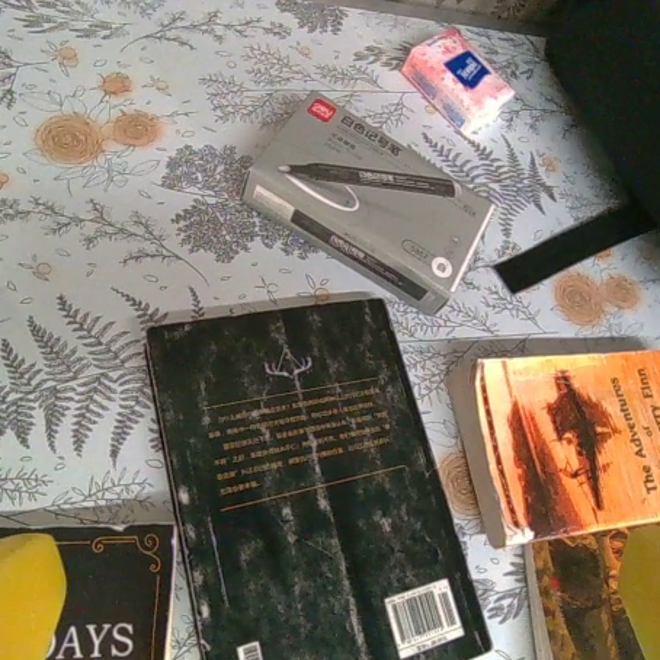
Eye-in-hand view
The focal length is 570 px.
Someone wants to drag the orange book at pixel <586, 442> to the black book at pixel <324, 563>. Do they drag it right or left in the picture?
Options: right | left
left
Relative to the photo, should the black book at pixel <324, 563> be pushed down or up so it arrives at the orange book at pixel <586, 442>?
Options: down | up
up
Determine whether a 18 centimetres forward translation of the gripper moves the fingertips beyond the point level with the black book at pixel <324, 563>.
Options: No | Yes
Yes
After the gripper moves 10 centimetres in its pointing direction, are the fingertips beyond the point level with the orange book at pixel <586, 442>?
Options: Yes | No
No
